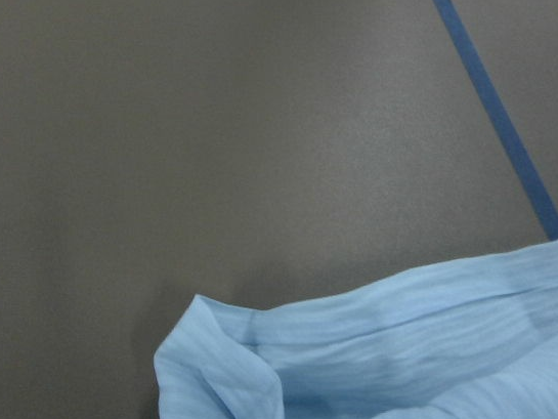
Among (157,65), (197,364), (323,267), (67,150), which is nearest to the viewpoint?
(197,364)

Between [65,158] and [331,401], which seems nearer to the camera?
[331,401]

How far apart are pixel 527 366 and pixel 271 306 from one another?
0.325 ft

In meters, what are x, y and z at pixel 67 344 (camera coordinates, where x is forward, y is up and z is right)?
(0.183, -0.053, -0.083)

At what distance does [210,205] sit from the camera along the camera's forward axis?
0.697 ft

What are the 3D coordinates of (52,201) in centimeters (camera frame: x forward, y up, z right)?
(21.0, 0.4, -10.1)

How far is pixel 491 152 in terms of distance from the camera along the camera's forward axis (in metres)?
0.23

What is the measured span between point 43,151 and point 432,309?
187 millimetres

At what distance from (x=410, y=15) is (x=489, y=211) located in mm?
121

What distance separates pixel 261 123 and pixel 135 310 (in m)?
0.10

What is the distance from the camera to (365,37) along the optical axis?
26.0cm

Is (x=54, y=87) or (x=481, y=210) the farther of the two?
(x=54, y=87)

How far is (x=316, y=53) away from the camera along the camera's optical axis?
25.3 cm

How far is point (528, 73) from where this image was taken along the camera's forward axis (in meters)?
0.25

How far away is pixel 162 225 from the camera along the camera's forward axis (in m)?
0.21

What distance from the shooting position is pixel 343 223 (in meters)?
0.21

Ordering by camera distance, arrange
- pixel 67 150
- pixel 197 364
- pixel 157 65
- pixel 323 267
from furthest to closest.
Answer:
pixel 157 65
pixel 67 150
pixel 323 267
pixel 197 364

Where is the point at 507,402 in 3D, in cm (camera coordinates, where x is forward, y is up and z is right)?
(16.9, -6.8, 8.1)

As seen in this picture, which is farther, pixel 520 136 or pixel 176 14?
pixel 176 14

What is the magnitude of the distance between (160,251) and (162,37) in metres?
0.12

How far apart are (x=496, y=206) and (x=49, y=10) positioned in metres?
0.25

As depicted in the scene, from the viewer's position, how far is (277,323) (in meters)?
0.18

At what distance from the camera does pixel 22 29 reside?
25.3cm
